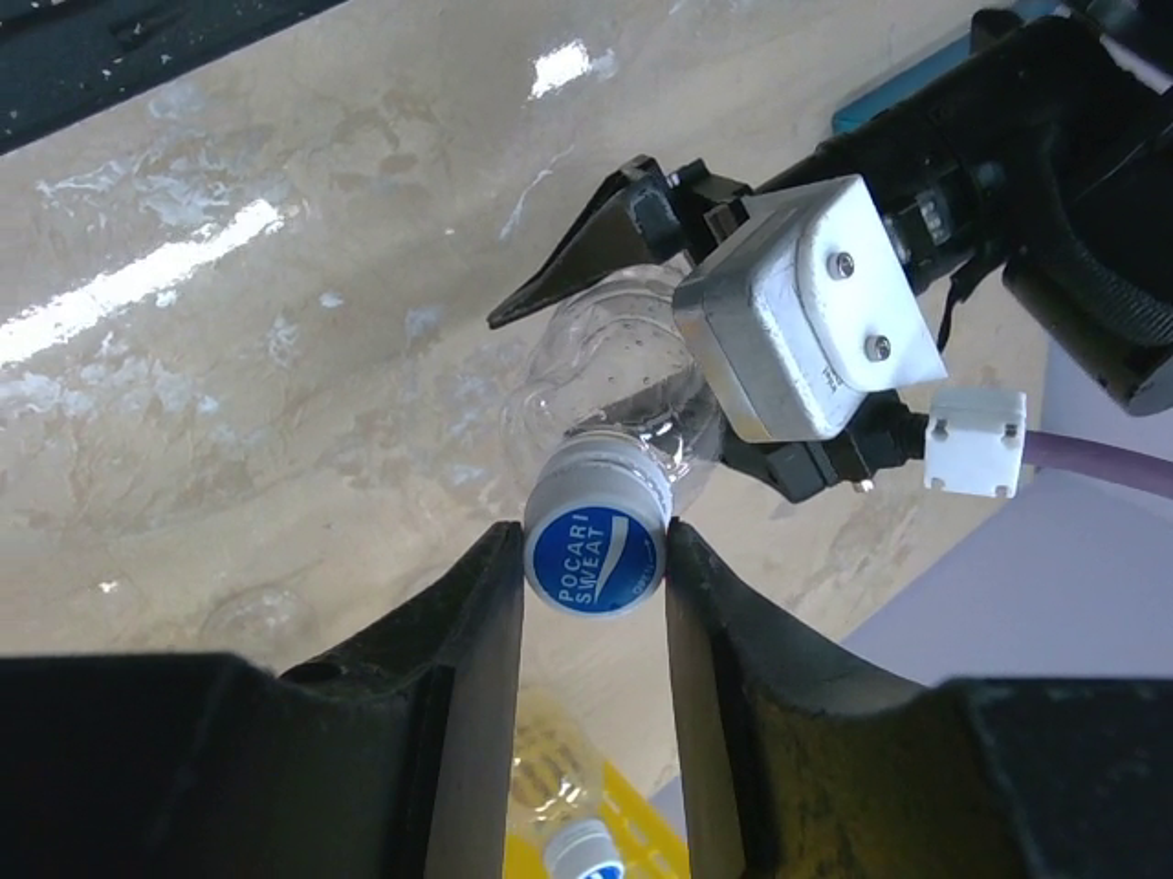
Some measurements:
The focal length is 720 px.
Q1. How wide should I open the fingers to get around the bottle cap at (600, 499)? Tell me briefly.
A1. Just about 2.8 cm.

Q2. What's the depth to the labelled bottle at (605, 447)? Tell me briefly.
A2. 15.5 cm, roughly.

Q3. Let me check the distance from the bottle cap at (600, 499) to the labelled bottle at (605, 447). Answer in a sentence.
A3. The distance is about 1.7 cm.

